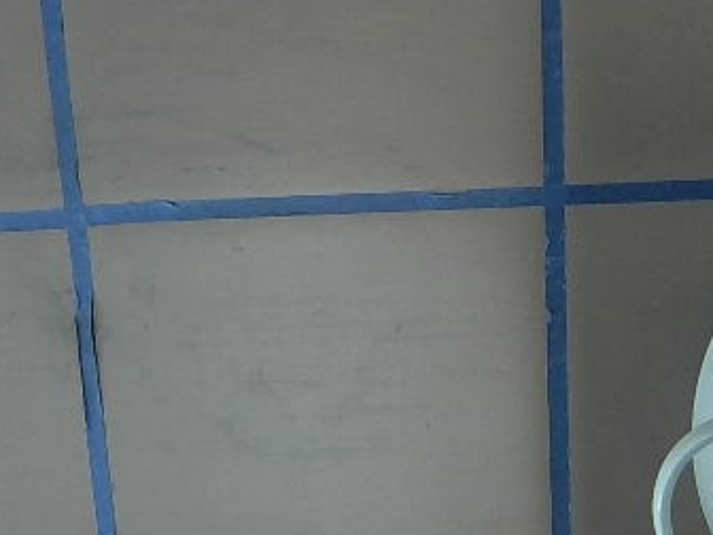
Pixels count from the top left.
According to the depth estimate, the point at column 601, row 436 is nineteen inches from the camera.
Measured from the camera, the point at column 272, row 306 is twenty inches away.
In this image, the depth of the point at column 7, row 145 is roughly twenty inches.
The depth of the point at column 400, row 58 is eighteen inches.
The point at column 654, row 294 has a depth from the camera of nineteen inches.
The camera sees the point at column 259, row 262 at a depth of nineteen inches.
